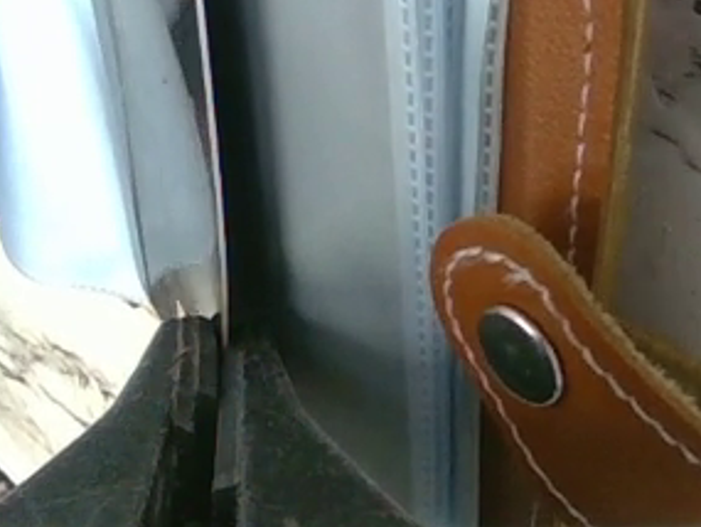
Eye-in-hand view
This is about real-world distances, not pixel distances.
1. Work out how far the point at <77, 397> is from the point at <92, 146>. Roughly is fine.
0.11 meters
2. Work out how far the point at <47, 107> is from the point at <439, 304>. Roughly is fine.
0.10 meters
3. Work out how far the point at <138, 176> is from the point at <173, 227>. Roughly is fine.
0.01 meters
